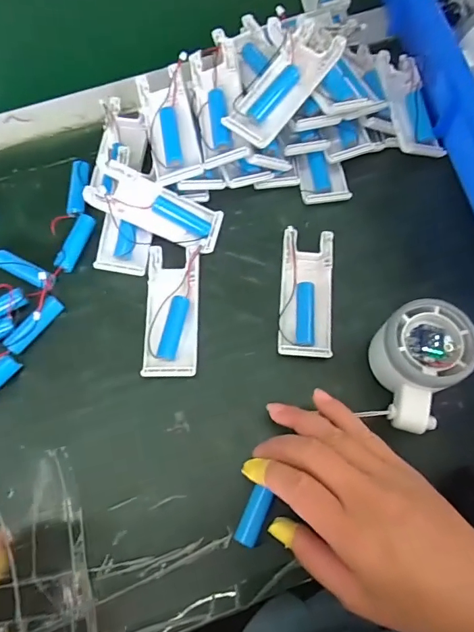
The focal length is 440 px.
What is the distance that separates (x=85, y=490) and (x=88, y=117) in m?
0.327

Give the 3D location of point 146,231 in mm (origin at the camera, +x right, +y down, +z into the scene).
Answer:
(-74, -69, 357)

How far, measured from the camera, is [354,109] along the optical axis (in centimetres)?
34.6

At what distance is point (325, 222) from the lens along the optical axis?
0.371 meters

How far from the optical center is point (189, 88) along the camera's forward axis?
0.363m

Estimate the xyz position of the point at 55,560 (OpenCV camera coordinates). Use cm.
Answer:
(-11.9, 15.9, 28.5)

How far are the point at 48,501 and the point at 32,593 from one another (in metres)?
0.054

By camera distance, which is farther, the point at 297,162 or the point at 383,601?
the point at 297,162

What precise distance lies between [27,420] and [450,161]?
399 mm

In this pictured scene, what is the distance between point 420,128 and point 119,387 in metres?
0.322

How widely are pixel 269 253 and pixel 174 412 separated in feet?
0.483

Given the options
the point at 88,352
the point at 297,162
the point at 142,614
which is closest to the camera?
the point at 142,614

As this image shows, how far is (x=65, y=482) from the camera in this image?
302mm

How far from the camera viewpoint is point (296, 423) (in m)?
0.281

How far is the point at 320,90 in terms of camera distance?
0.345 metres

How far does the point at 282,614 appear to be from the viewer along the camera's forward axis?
0.358m

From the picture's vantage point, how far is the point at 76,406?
0.318m

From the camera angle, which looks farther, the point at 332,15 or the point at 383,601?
the point at 332,15

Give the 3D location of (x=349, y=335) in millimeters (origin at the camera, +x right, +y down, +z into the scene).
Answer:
(88, 16, 340)

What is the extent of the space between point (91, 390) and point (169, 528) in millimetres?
111

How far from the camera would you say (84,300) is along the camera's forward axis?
34.8cm

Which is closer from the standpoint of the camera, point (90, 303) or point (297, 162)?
point (90, 303)

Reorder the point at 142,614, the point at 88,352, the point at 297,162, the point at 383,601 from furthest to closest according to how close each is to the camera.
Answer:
the point at 297,162, the point at 88,352, the point at 142,614, the point at 383,601
